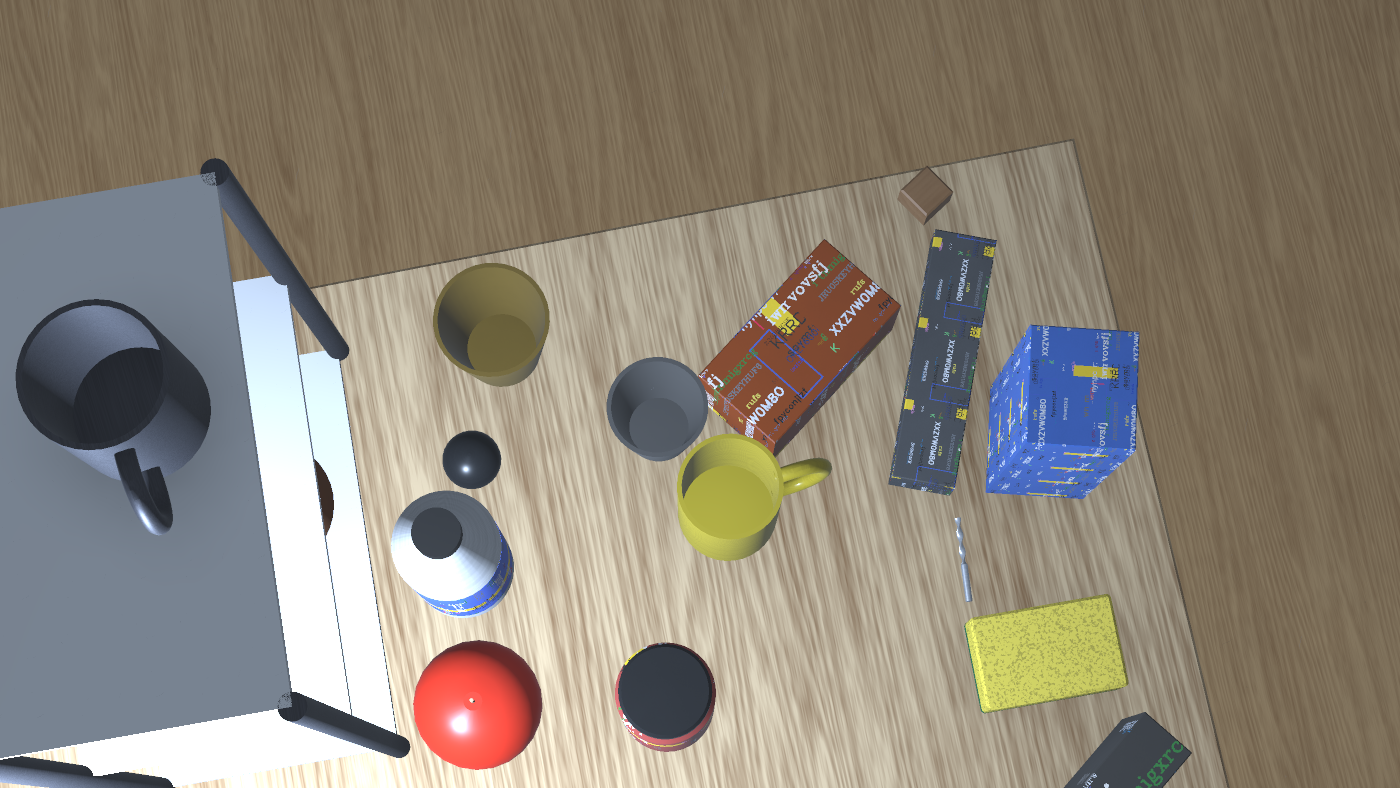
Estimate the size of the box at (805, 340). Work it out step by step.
Actual size ≈ 13.4 cm
Edge pixels: (729, 424), (865, 275)
Size in the image = √((865 - 729)² + (424 - 275)²) = 202 px
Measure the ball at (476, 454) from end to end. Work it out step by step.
Actual size ≈ 3.9 cm
Edge pixels: (451, 480), (492, 439)
Size in the image = √((492 - 451)² + (480 - 439)²) = 58 px
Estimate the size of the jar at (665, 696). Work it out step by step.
Actual size ≈ 6.9 cm
Edge pixels: (665, 642), (665, 751)
Size in the image = 751 - 642 = 109 px
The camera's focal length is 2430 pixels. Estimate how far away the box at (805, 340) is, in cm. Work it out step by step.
Depth = focal length × actual size / size in the image = 2430 × 13.4 / 202 = 161.2 cm
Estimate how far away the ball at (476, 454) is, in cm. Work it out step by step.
Depth = focal length × actual size / size in the image = 2430 × 3.9 / 58 = 163.4 cm
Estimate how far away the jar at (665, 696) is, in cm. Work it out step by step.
Depth = focal length × actual size / size in the image = 2430 × 6.9 / 109 = 153.8 cm
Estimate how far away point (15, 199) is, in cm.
243.4
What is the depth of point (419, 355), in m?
1.668
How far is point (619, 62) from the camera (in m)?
2.463
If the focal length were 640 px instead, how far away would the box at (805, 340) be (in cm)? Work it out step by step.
Depth = focal length × actual size / size in the image = 640 × 13.4 / 202 = 42.5 cm
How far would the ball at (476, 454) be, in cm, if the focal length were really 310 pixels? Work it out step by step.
Depth = focal length × actual size / size in the image = 310 × 3.9 / 58 = 20.8 cm
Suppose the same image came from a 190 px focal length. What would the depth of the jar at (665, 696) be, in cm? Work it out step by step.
Depth = focal length × actual size / size in the image = 190 × 6.9 / 109 = 12.0 cm
